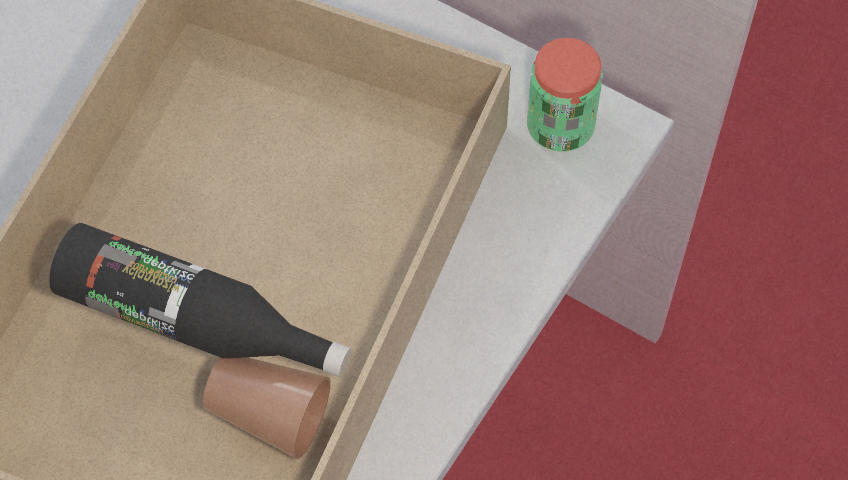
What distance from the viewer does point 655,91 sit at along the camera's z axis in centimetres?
203.1

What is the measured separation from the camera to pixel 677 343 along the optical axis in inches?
102.22

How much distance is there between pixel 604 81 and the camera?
2.079 meters

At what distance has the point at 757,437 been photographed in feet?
8.262

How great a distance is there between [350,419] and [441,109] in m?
0.433

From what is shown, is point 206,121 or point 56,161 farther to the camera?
point 206,121

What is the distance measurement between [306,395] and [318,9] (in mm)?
435

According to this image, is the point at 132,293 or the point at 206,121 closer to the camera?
the point at 132,293

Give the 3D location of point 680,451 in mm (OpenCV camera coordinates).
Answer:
(403, 332, 2509)

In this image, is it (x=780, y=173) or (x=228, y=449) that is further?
(x=780, y=173)

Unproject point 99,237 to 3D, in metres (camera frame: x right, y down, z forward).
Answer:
(-0.319, -0.002, 1.568)

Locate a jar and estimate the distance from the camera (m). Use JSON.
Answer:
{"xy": [564, 94], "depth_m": 1.659}

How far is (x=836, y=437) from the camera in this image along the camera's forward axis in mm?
2517

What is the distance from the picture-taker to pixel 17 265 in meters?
1.633

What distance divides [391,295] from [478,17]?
0.586m

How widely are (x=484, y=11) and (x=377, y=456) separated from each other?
0.742m

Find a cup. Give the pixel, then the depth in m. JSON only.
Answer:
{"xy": [268, 401], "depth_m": 1.536}

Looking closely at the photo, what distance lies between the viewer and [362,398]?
1.520 meters

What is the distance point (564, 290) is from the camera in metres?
1.693
